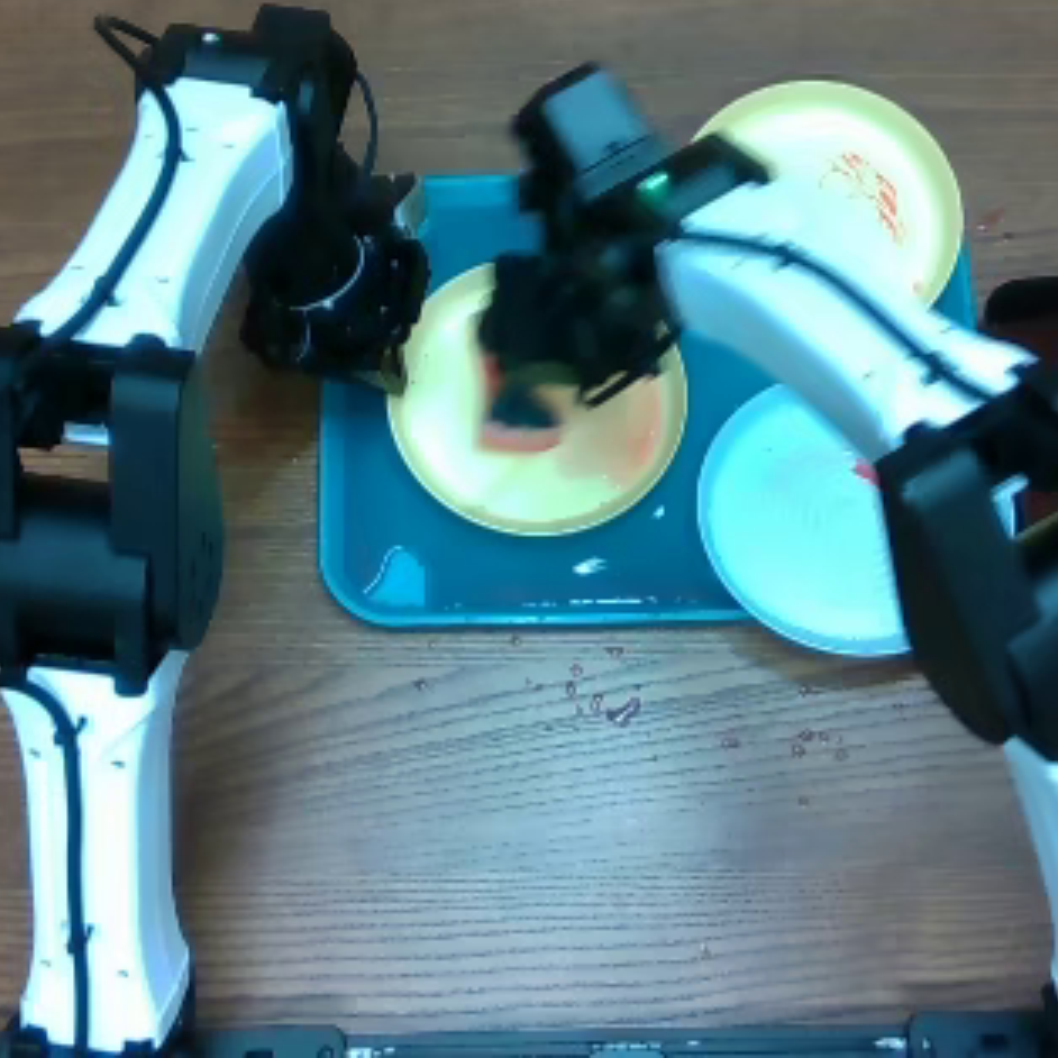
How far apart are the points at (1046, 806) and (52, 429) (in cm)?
41.6
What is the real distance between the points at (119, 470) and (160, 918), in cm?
23.6
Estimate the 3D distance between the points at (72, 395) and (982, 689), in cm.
35.3
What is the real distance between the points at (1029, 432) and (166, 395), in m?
0.312
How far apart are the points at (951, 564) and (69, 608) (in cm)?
32.2
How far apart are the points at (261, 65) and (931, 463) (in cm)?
36.0
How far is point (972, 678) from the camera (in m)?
0.551
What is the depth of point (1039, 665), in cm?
54.4
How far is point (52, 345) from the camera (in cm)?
56.7
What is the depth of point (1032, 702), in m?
0.546
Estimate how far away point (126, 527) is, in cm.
56.4
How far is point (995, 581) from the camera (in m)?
0.532
